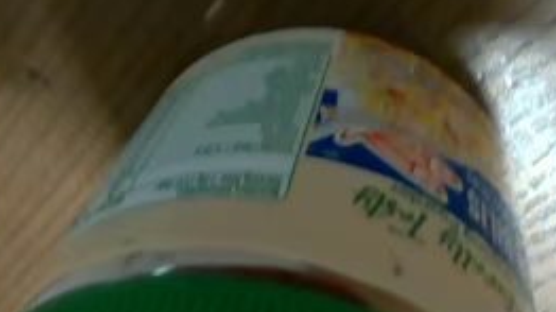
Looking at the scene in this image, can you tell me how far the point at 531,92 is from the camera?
0.113 m

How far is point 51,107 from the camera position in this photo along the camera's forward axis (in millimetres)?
133

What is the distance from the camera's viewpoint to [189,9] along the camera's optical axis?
0.117 metres

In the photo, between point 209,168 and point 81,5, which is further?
point 81,5

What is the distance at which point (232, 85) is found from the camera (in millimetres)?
99

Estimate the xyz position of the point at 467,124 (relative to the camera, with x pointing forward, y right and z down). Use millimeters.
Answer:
(104, 29, -5)

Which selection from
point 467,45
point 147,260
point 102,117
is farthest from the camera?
point 102,117

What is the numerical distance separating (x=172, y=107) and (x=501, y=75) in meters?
0.054

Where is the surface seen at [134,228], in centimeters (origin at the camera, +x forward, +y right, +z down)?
(7.6, -1.6, 0.8)

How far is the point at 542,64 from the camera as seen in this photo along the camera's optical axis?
0.110 m

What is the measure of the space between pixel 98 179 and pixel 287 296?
0.085 m

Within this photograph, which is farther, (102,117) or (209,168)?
(102,117)

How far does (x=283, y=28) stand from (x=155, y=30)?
2.3 centimetres

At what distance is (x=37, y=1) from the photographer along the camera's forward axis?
0.400 ft

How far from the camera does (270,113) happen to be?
0.089 meters

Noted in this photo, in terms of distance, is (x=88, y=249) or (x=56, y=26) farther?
(x=56, y=26)

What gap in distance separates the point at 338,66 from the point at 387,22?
18 millimetres

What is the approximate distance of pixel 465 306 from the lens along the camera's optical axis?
7.2cm

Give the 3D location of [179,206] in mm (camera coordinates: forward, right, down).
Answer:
(77, -11, 6)

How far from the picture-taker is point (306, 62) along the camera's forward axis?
10.0 centimetres

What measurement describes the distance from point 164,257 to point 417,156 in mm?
35

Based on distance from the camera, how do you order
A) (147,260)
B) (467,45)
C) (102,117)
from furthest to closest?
(102,117)
(467,45)
(147,260)

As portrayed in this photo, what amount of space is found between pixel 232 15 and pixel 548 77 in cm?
5.3
